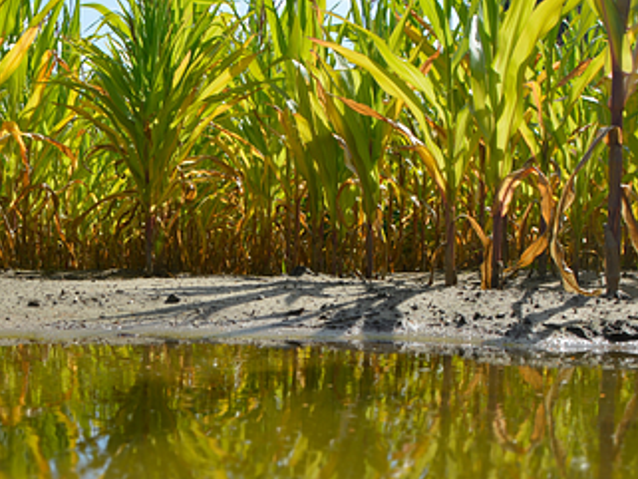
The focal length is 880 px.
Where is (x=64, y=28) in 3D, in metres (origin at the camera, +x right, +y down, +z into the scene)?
(-1.49, -1.23, 5.04)

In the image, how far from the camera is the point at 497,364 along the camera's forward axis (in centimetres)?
187

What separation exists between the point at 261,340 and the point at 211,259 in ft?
9.02

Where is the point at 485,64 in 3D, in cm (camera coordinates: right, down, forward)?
(46, -49, 263)

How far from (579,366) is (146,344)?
3.09 feet

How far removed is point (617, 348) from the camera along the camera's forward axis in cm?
215

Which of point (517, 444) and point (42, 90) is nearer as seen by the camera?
point (517, 444)

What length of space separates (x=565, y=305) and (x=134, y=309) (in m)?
1.19

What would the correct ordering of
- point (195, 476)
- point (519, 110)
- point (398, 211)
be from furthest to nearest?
point (398, 211), point (519, 110), point (195, 476)

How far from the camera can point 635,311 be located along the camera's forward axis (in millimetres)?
2404

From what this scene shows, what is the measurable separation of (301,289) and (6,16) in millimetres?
1545

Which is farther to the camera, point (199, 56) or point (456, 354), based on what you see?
point (199, 56)

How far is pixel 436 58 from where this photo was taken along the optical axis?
2.91 metres

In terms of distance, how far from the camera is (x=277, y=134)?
3.76 meters

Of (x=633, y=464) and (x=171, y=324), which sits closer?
(x=633, y=464)

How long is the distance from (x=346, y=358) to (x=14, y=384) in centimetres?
73

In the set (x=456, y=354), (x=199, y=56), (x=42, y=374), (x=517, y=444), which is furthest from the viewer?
(x=199, y=56)

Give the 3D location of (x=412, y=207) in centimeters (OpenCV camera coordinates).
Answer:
(42, -15, 424)

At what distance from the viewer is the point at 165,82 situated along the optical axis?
350 centimetres

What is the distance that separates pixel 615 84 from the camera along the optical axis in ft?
7.84

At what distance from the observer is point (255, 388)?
58.2 inches

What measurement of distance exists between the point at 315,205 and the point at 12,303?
140 centimetres

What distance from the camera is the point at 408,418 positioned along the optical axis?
50.1 inches
